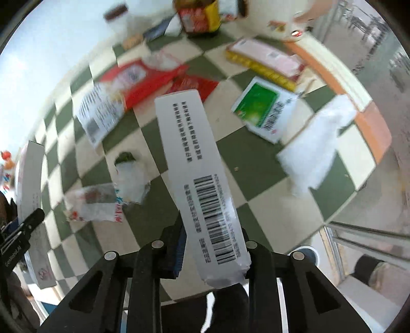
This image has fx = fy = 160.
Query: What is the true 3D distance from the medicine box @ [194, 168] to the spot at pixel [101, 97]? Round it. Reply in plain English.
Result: The straight-line distance between the medicine box @ [194, 168] and the spot at pixel [101, 97] is 40 centimetres.
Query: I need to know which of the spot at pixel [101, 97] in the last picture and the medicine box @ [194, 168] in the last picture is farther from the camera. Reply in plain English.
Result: Of the spot at pixel [101, 97] in the last picture and the medicine box @ [194, 168] in the last picture, the one farther from the camera is the spot at pixel [101, 97] in the last picture.
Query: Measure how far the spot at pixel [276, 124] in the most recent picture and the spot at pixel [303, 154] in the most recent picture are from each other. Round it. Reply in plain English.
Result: The real-world distance between the spot at pixel [276, 124] in the most recent picture and the spot at pixel [303, 154] in the most recent picture is approximately 6 centimetres.
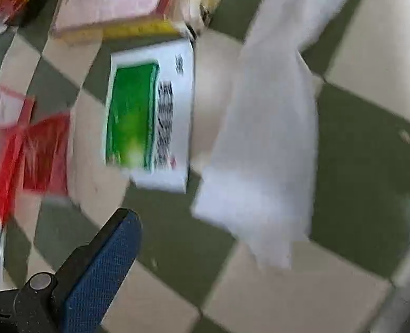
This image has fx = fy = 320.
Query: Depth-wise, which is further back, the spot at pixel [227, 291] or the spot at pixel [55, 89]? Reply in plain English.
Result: Checking the spot at pixel [227, 291] against the spot at pixel [55, 89], the farther from the camera turns out to be the spot at pixel [55, 89].
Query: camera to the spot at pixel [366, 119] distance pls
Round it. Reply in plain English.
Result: The spot at pixel [366, 119] is at a depth of 15 centimetres.
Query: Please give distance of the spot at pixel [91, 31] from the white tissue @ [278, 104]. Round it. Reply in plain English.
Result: Going straight from the spot at pixel [91, 31] to the white tissue @ [278, 104] covers 15 centimetres.
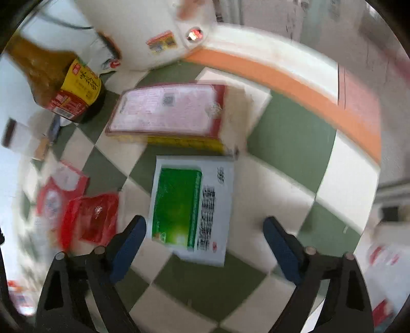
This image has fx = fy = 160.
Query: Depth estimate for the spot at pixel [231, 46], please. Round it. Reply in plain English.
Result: The camera is separated from the spot at pixel [231, 46] by 17 centimetres.
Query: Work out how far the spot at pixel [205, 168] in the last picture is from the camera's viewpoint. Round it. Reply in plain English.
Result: The depth of the spot at pixel [205, 168] in the last picture is 14 centimetres.
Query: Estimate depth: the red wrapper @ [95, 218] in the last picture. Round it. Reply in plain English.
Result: From the lens, the red wrapper @ [95, 218] in the last picture is about 14 centimetres away.
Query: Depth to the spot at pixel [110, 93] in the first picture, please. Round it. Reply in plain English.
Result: The range from the camera to the spot at pixel [110, 93] in the first picture is 30 centimetres.
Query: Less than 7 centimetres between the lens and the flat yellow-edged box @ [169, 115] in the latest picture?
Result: nope
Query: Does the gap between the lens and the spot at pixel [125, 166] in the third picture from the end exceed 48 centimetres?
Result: nope
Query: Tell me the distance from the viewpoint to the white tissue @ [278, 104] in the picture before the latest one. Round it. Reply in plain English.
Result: The white tissue @ [278, 104] in the picture before the latest one sits 17 centimetres from the camera.
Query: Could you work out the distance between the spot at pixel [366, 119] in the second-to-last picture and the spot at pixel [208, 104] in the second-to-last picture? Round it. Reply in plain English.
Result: Measured point to point, the spot at pixel [366, 119] in the second-to-last picture and the spot at pixel [208, 104] in the second-to-last picture are 9 centimetres apart.
